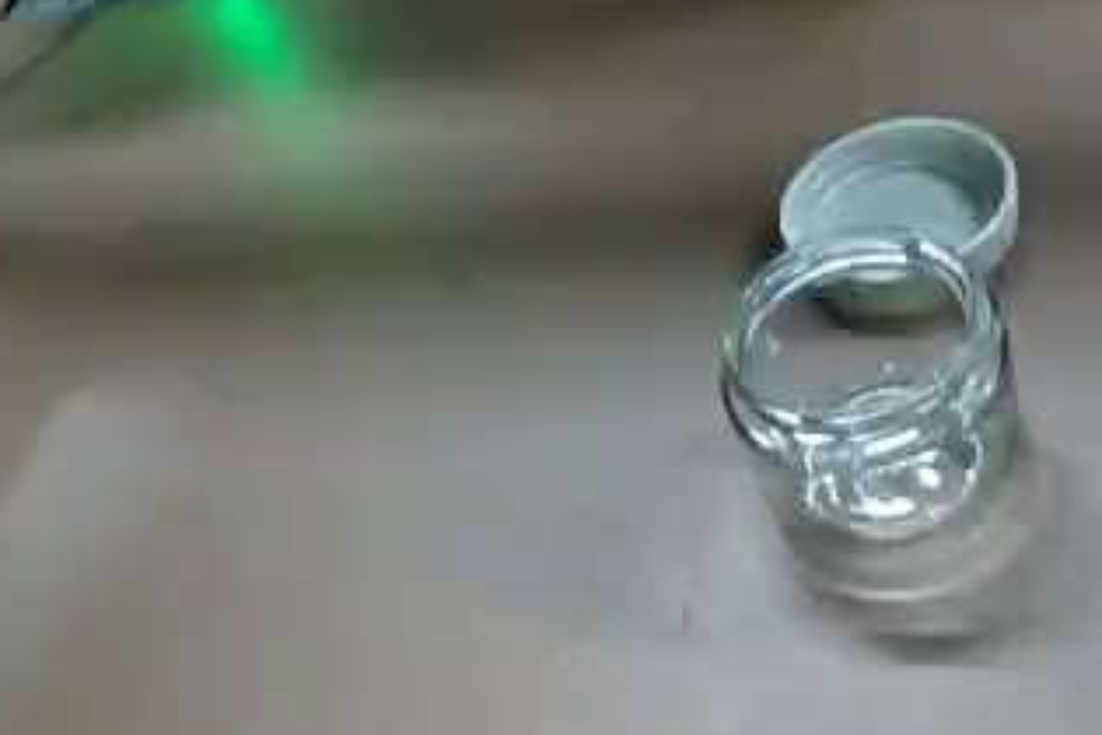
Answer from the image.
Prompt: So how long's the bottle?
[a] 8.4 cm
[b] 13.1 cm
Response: [b] 13.1 cm

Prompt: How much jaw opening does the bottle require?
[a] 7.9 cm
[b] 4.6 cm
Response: [a] 7.9 cm

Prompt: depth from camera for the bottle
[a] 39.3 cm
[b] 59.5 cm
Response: [a] 39.3 cm

